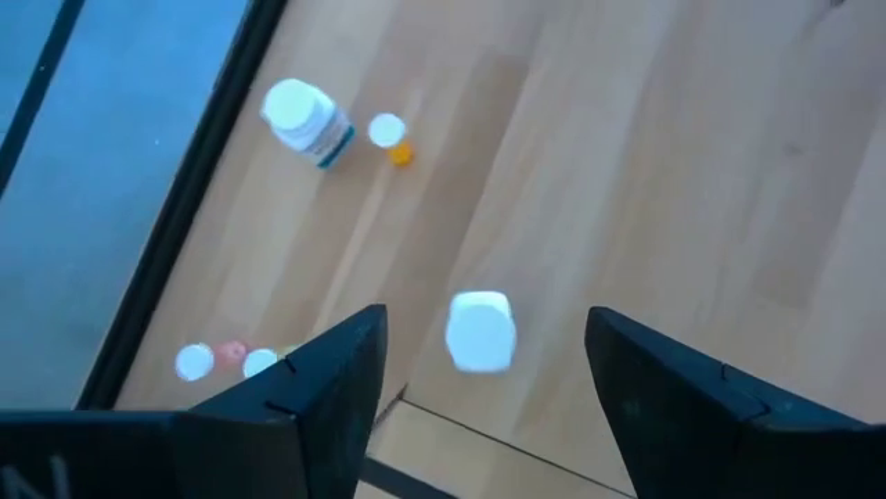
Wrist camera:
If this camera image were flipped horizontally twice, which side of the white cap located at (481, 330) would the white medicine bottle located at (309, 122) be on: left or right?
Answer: Left
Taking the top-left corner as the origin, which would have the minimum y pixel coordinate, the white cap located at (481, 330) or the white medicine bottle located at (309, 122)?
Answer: The white medicine bottle
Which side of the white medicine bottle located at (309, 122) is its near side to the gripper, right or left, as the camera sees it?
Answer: Right
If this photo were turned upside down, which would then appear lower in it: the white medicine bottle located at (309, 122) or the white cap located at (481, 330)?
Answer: The white medicine bottle
